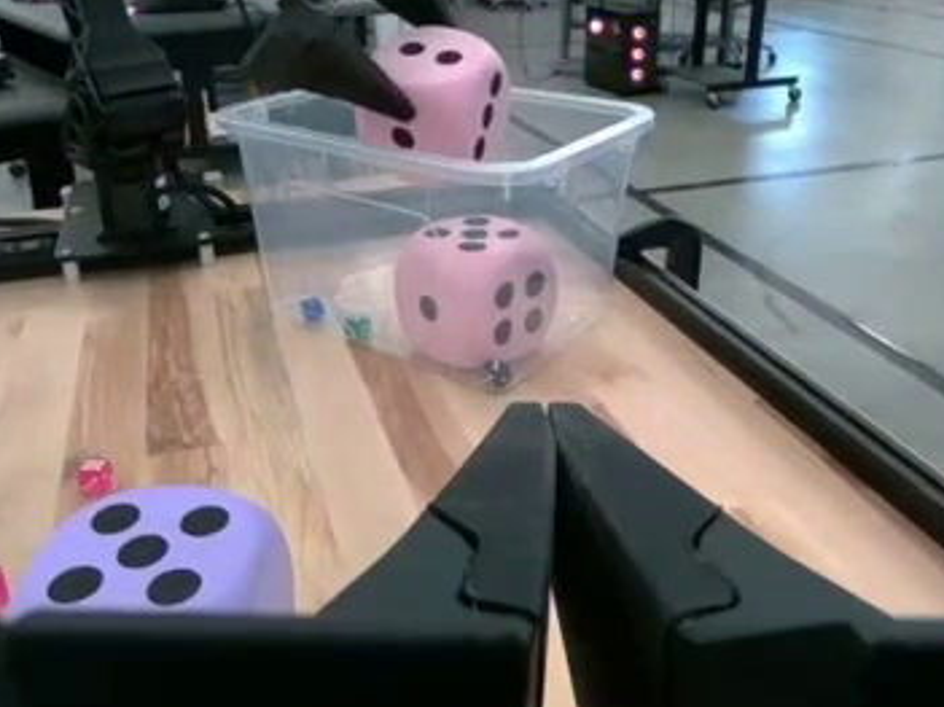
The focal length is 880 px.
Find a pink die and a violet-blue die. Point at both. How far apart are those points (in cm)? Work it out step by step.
Pink die: at (477, 272), depth: about 51.8 cm
Violet-blue die: at (168, 549), depth: about 29.8 cm
Gap in the image plane: about 14.7 cm
Depth gap = 51.8 - 29.8 = 22.0 cm
Straight-line distance = sqrt(gap in the image plane^2 + depth gap^2) = sqrt(14.7^2 + 22.0^2) = 26.5 cm
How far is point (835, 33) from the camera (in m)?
6.170
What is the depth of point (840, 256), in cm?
288.5
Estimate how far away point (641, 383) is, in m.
0.551
